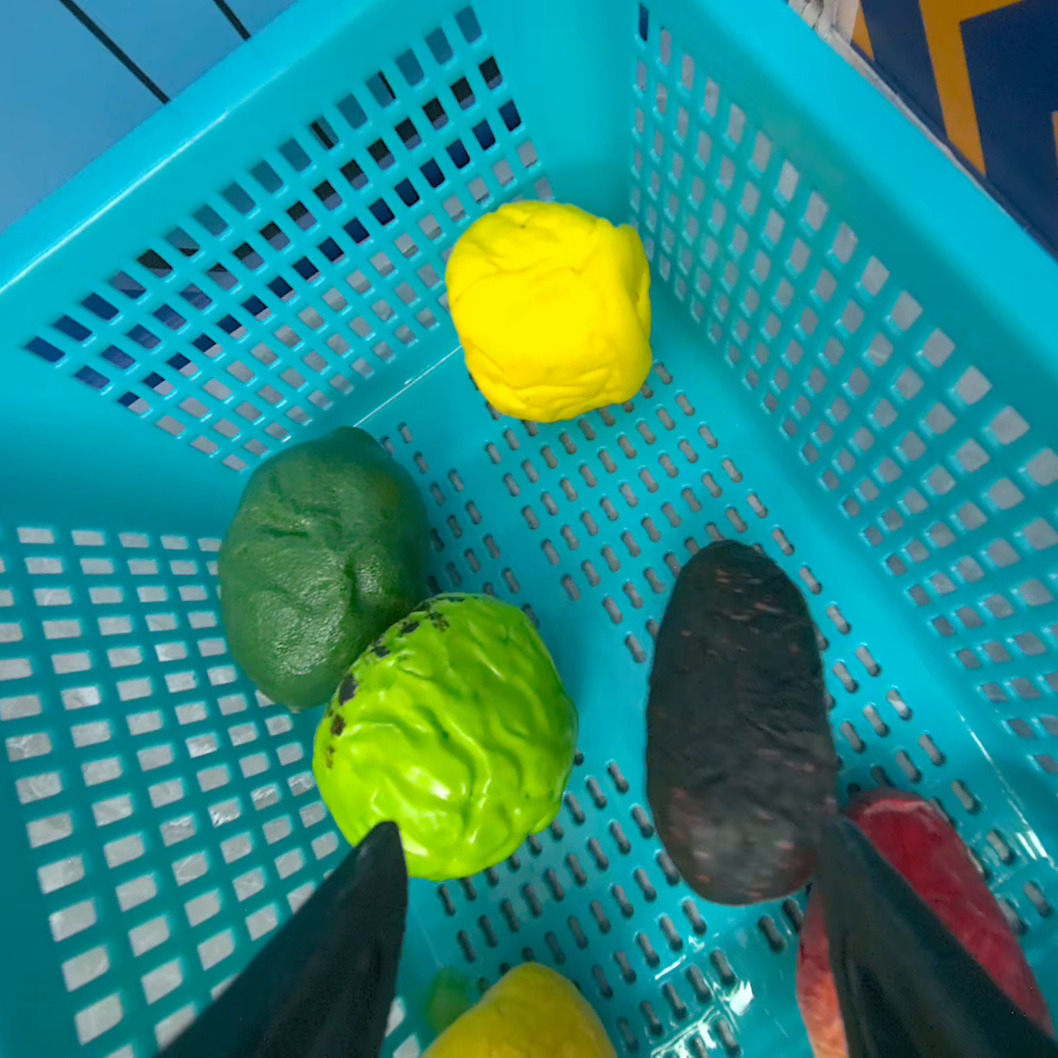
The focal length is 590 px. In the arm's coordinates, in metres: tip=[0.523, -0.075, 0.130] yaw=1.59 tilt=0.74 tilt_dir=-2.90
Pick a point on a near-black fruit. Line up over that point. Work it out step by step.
Near-black fruit: at (738, 723)
Going straight down, the gripper lands at: (662, 792)
Error right in the picture ≈ 0.020 m
Error up in the picture ≈ 0.017 m
Picture right, in the arm's axes = (cos(yaw), sin(yaw)) = (cos(1.59), sin(1.59)) = (-0.019, 1.000)
Picture up, in the arm's axes = (-sin(yaw), cos(yaw)) = (-1.000, -0.019)
Move = error right × picture right + error up × picture up = 0.020 × (-0.019, 1.000) + 0.017 × (-1.000, -0.019) = (-0.017, 0.020) m
Target = tip + move = (0.523, -0.075) + (-0.017, 0.020) = (0.506, -0.055) m
Length of the move = √((-0.017)² + 0.020²) = 0.026 m
Lined up already (within 0.02 m)? 0.026 ≥ 0.02, so no
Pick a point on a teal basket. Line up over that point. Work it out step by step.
Teal basket: at (976, 457)
Going straight down, the gripper lands at: (662, 792)
Error right in the picture ≈ 0.077 m
Error up in the picture ≈ 0.074 m
Picture right, in the arm's axes = (cos(yaw), sin(yaw)) = (cos(1.59), sin(1.59)) = (-0.019, 1.000)
Picture up, in the arm's axes = (-sin(yaw), cos(yaw)) = (-1.000, -0.019)
Move = error right × picture right + error up × picture up = 0.077 × (-0.019, 1.000) + 0.074 × (-1.000, -0.019) = (-0.075, 0.076) m
Target = tip + move = (0.523, -0.075) + (-0.075, 0.076) = (0.448, 0.001) m
Length of the move = √((-0.075)² + 0.076²) = 0.107 m
Lined up already (within 0.02 m)? 0.107 ≥ 0.02, so no
